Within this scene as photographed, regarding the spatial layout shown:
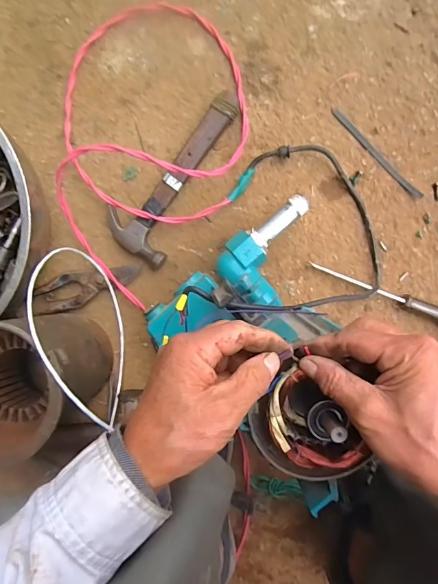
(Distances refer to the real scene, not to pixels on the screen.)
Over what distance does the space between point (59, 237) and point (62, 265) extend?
40 millimetres

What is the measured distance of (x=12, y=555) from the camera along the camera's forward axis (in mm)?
233

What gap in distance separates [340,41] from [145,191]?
0.327m

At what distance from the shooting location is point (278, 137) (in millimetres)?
546

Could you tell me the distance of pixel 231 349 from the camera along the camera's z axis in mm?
280

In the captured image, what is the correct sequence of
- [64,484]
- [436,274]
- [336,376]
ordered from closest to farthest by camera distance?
[64,484]
[336,376]
[436,274]

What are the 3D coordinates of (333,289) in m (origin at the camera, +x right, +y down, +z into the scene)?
(0.156, -0.003, 0.545)

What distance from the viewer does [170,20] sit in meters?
0.550

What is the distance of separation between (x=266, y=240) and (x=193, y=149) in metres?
0.160

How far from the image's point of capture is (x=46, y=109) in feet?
1.841

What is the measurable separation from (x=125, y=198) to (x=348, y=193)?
0.304 m

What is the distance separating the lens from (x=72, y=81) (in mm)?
558

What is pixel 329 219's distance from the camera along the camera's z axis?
1.797 feet

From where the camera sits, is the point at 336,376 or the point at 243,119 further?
the point at 243,119

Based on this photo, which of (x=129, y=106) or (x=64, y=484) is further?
(x=129, y=106)

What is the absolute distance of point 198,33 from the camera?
0.549 metres

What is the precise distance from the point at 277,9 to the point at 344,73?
126 millimetres

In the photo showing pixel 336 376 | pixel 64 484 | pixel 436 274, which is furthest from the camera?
pixel 436 274

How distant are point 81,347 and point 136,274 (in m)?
0.136

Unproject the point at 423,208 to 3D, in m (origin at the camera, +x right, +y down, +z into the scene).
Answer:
(0.273, -0.111, 0.541)

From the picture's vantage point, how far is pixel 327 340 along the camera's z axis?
29.7cm

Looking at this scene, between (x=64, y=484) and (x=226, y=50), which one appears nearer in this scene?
(x=64, y=484)

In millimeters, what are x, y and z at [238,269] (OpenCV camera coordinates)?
(24, -28, 491)
